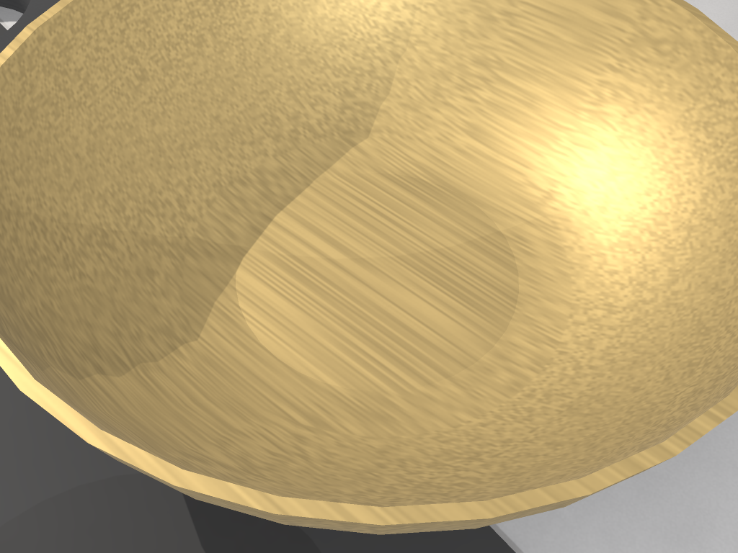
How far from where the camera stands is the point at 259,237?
24.2 cm

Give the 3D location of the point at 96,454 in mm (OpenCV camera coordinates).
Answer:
(-67, 44, 201)

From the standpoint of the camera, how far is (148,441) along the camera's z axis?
166 millimetres

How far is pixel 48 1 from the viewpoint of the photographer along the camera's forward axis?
0.283 metres

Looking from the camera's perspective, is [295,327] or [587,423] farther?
[295,327]

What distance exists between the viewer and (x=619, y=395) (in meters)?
0.189

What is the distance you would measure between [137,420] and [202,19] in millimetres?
134

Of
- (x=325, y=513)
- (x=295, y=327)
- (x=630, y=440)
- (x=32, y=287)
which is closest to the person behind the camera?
(x=325, y=513)

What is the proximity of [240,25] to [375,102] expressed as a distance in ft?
0.160

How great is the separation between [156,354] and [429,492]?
0.252ft

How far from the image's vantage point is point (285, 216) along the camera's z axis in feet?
0.813

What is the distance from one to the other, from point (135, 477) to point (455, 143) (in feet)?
0.460

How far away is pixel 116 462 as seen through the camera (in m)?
0.200

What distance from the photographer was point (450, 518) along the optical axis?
131 mm

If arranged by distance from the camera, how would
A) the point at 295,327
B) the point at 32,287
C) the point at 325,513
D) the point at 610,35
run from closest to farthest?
the point at 325,513, the point at 32,287, the point at 295,327, the point at 610,35

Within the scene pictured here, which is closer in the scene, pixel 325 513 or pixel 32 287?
pixel 325 513

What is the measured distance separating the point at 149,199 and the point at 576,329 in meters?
0.124

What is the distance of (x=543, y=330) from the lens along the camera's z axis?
22.0 centimetres

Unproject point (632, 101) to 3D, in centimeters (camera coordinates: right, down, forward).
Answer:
(7.7, -5.1, 24.0)

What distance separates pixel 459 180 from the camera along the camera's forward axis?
0.846 feet

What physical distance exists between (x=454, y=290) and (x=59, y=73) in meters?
0.122

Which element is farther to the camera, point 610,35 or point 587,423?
point 610,35

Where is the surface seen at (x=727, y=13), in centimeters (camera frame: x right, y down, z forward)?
(14.5, -10.7, 33.3)
